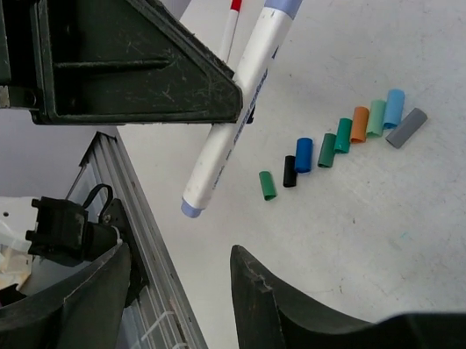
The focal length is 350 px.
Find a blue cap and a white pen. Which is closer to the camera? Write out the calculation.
Blue cap: pixel (396, 97), depth: about 27.5 cm
White pen: pixel (273, 36), depth: about 13.5 cm
Comparison: 13.5 < 27.5
Answer: white pen
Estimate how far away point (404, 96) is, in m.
0.28
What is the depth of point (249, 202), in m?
0.38
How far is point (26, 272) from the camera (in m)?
0.90
